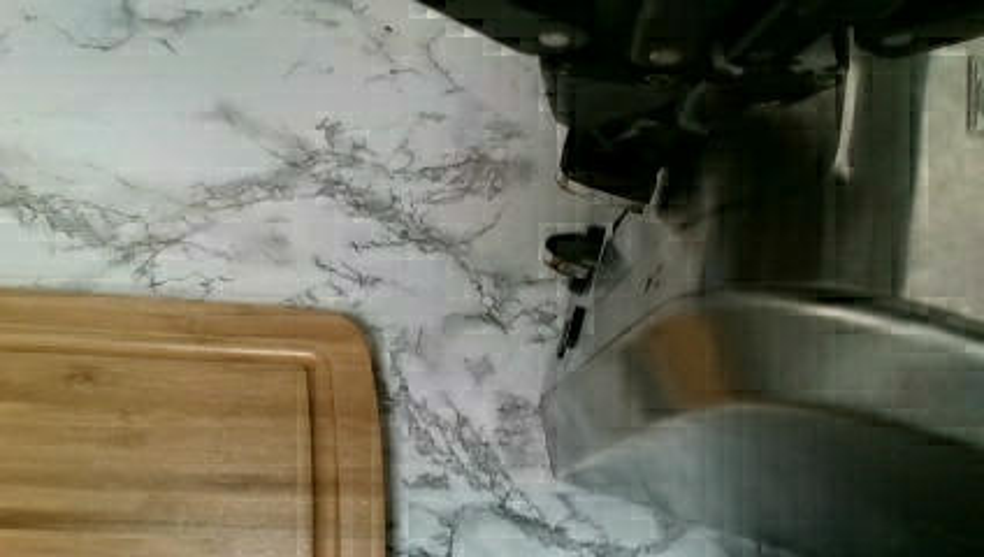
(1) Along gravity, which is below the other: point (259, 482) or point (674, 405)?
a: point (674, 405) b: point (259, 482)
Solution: b
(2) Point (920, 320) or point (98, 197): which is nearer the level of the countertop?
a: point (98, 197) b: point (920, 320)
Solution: a
